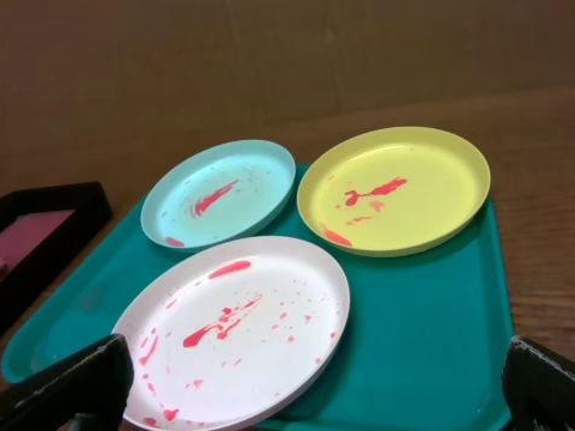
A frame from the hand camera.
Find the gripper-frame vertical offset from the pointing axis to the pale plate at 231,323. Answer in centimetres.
down: 13.4 cm
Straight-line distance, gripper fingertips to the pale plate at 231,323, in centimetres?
22.6 cm
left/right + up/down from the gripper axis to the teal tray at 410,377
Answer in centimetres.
right: 6.0 cm / down: 12.8 cm
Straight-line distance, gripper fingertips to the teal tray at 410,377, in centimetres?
18.0 cm
